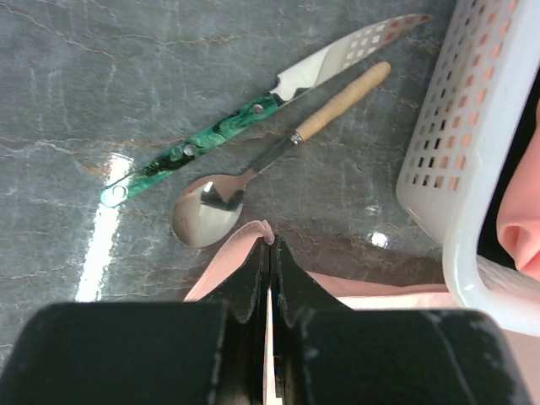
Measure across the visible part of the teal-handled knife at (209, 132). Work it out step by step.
True size ≈ 22.0 cm
Edges: (100, 199), (405, 15)
Size in the image = √((405 − 100)² + (199 − 15)²) = 356 px
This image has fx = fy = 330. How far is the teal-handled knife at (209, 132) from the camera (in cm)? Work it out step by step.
Depth = focal length × true size / size in the image = 330 × 22.0 / 356 = 20.4 cm
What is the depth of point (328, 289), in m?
0.229
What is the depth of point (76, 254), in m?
0.193
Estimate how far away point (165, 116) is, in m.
0.191
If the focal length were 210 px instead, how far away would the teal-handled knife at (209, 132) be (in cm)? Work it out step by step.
Depth = focal length × true size / size in the image = 210 × 22.0 / 356 = 13.0 cm
